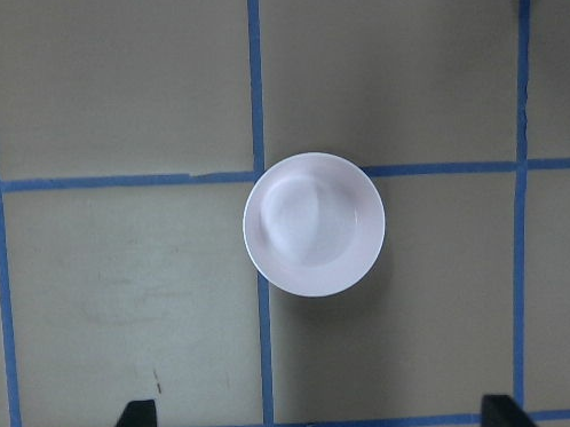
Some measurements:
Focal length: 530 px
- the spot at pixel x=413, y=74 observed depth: 19 inches
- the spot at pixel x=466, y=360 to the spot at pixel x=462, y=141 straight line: 8 inches
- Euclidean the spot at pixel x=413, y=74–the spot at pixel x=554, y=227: 8 inches
